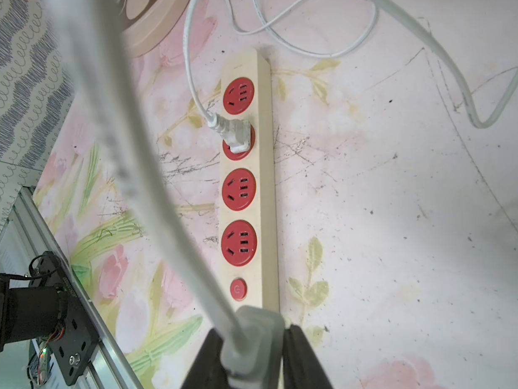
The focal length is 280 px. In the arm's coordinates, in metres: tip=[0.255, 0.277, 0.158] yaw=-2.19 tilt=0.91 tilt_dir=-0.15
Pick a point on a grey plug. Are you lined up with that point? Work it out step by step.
Grey plug: pixel (251, 349)
Where the gripper would land if lowered vertically: (350, 307)
Error right in the picture ≈ 0.010 m, after correcting for the viewing angle (in raw pixels, the point is left of the landing spot)
Error up in the picture ≈ 0.001 m
Picture right, in the arm's axes = (cos(yaw), sin(yaw)) = (cos(-2.19), sin(-2.19)) = (-0.580, -0.814)
Picture up, in the arm's axes = (-sin(yaw), cos(yaw)) = (0.814, -0.580)
Move = error right × picture right + error up × picture up = 0.010 × (-0.580, -0.814) + 0.001 × (0.814, -0.580) = (-0.005, -0.009) m
Goal = tip + move = (0.255, 0.277) + (-0.005, -0.009) = (0.250, 0.268) m
Length of the move = √((-0.005)² + (-0.009)²) = 0.010 m
Lined up (within 0.02 m)? 0.010 < 0.02, so yes
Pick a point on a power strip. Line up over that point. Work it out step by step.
Power strip: pixel (267, 196)
Where the gripper would land if lowered vertically: (350, 307)
Error right in the picture ≈ -0.060 m
Error up in the picture ≈ 0.086 m
Picture right, in the arm's axes = (cos(yaw), sin(yaw)) = (cos(-2.19), sin(-2.19)) = (-0.580, -0.814)
Picture up, in the arm's axes = (-sin(yaw), cos(yaw)) = (0.814, -0.580)
Move = error right × picture right + error up × picture up = -0.060 × (-0.580, -0.814) + 0.086 × (0.814, -0.580) = (0.105, -0.001) m
Goal = tip + move = (0.255, 0.277) + (0.105, -0.001) = (0.360, 0.276) m
Length of the move = √(0.105² + (-0.001)²) = 0.105 m
Lined up already (within 0.02 m)? 0.105 ≥ 0.02, so no
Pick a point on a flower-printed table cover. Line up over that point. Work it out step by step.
Flower-printed table cover: pixel (419, 240)
Where the gripper would land if lowered vertically: (350, 307)
Error right in the picture ≈ 0.053 m
Error up in the picture ≈ 0.044 m
Picture right, in the arm's axes = (cos(yaw), sin(yaw)) = (cos(-2.19), sin(-2.19)) = (-0.580, -0.814)
Picture up, in the arm's axes = (-sin(yaw), cos(yaw)) = (0.814, -0.580)
Move = error right × picture right + error up × picture up = 0.053 × (-0.580, -0.814) + 0.044 × (0.814, -0.580) = (0.005, -0.069) m
Goal = tip + move = (0.255, 0.277) + (0.005, -0.069) = (0.260, 0.208) m
Length of the move = √(0.005² + (-0.069)²) = 0.069 m
Lined up already (within 0.02 m)? 0.069 ≥ 0.02, so no
